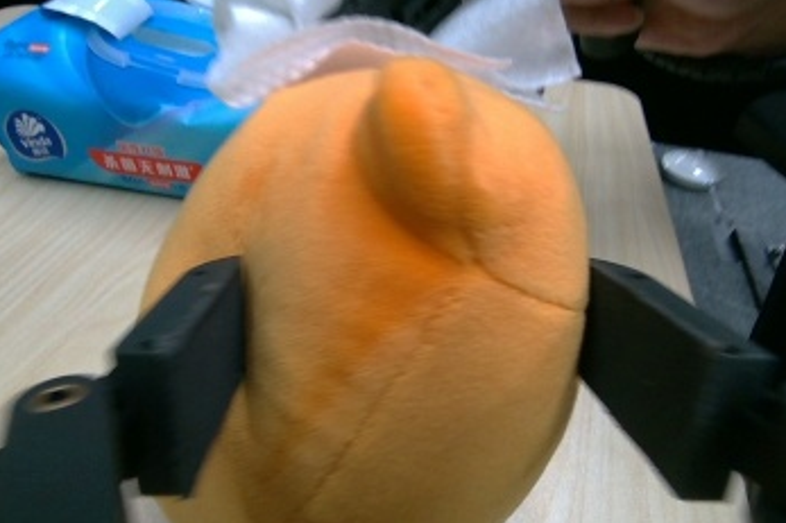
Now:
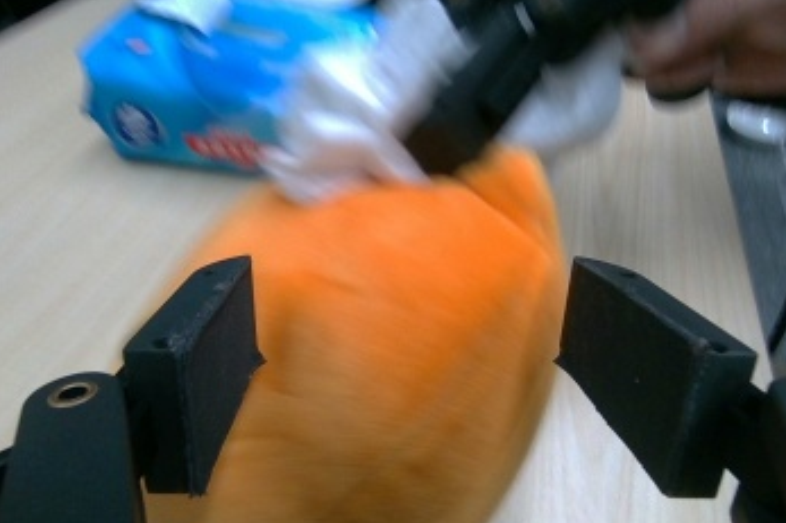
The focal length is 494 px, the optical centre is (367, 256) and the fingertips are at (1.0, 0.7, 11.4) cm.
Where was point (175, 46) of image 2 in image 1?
[81, 49]
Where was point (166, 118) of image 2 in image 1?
[69, 130]
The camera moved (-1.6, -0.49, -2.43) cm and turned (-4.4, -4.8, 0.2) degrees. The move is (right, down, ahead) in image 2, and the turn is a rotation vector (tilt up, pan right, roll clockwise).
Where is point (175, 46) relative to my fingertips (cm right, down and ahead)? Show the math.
In image 1: (81, 49)
Lens distortion: small
With the camera's turn undone = (81, 49) rotated by (4.4, 4.8, -0.2) degrees = (124, 14)
Shift in x = 124 − 175 = -51 px
Pixels from centre = 124 − 367 = -243 px
Depth = (focal length × move right − pixels from centre × move ahead) / shift = (494 × (-1.6) − (-243) × (-2.43)) / (-51) = (-790.4 − 590.49) / (-51) = -1380.89 / (-51) = 27.1 cm
Right of the camera = (x − centre x) × depth / focal length = (175 − 367) × 27.1 / 494 = -10.5 cm
Down from the camera = (y − centre y) × depth / focal length = (46 − 256) × 27.1 / 494 = -11.5 cm
Offset = (right, down, depth) − fingertips = (-10.5, -11.5, 27.1) − (1.0, 0.7, 11.4) = (-11.5, -12.2, 15.7) cm
If I closed now, would that point be between the fingertips? no
